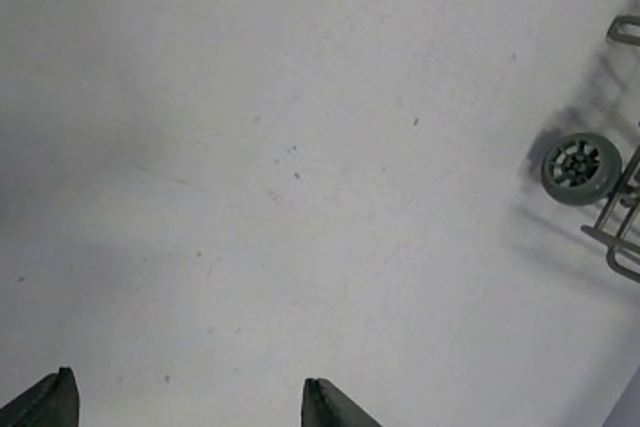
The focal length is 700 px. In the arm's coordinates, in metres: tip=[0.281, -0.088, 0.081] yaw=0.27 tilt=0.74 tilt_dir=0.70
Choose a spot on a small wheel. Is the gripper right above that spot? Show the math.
Small wheel: pixel (581, 164)
Spot straight below the gripper: (29, 253)
Offset right in the picture ~ 0.270 m
Offset up in the picture ~ -0.033 m (measured parallel to the ground, though from here the point appears above the landing spot)
Picture right, in the arm's axes = (cos(yaw), sin(yaw)) = (cos(0.27), sin(0.27)) = (0.964, 0.267)
Picture up, in the arm's axes = (-sin(yaw), cos(yaw)) = (-0.267, 0.964)
Move = offset right * picture right + offset up * picture up = 0.270 * (0.964, 0.267) + (-0.033) * (-0.267, 0.964) = (0.269, 0.040) m
Target = tip + move = (0.281, -0.088) + (0.269, 0.040) = (0.550, -0.048) m
Distance to move = sqrt(0.269**2 + 0.040**2) = 0.272 m
Lined up (within 0.02 m)? 0.272 >= 0.02, so no
